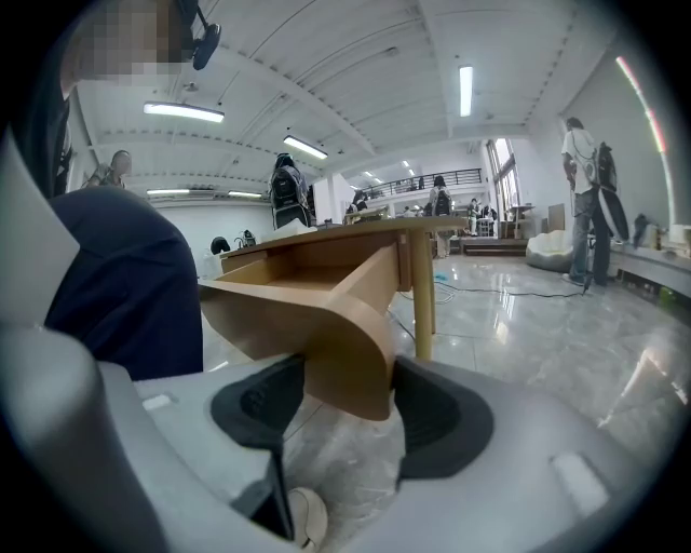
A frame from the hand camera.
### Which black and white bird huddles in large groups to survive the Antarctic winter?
The emperor penguin

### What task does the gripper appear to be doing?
Opening or closing a drawer

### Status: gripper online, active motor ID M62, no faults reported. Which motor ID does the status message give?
M62

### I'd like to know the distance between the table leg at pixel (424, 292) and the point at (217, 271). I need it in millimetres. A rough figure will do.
~3334 millimetres

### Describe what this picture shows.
A gripper with dark pads is at the front edge of an open wooden drawer in a table, in a large bright room where several people are standing.

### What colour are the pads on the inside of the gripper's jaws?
The pads on the gripper's jaws are black.

